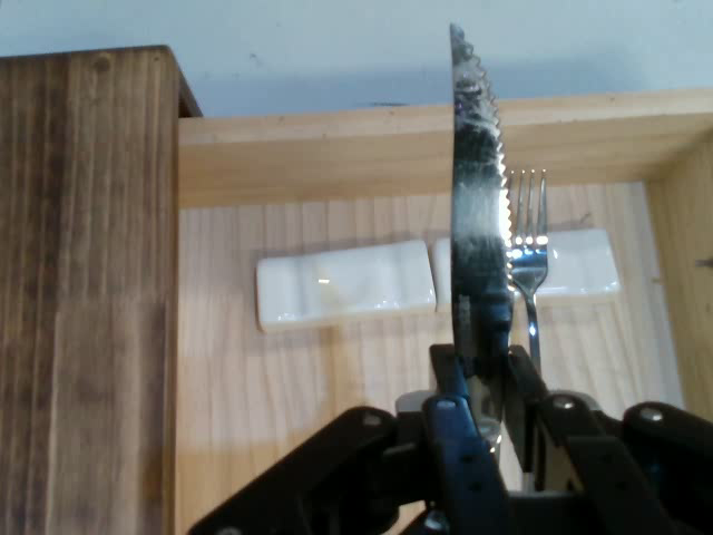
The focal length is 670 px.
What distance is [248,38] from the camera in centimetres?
48.8

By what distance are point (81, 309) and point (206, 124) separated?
113 millimetres

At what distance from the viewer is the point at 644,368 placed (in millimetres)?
401

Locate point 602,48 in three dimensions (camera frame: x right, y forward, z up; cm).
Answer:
(17.3, 48.0, 15.4)

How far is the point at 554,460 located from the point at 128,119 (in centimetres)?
27.6

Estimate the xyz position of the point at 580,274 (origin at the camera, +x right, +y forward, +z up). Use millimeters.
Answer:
(131, 397, -5)

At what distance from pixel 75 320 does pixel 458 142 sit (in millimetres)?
212

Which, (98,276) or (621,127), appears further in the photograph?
(621,127)

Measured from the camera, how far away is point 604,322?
409 millimetres

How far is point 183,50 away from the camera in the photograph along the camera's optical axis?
48.7cm

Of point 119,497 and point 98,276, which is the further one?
point 98,276

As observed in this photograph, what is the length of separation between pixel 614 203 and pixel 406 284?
146mm

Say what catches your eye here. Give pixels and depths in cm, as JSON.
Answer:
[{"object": "fork", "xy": [527, 263], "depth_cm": 39.4}, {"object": "knife", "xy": [476, 212], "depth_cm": 16.2}]

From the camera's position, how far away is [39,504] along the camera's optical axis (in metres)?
0.28

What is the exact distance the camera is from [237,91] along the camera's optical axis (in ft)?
1.59

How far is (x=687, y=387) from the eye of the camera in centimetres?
39.5

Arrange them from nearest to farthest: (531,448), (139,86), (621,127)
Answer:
(531,448)
(139,86)
(621,127)

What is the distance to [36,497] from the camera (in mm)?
281
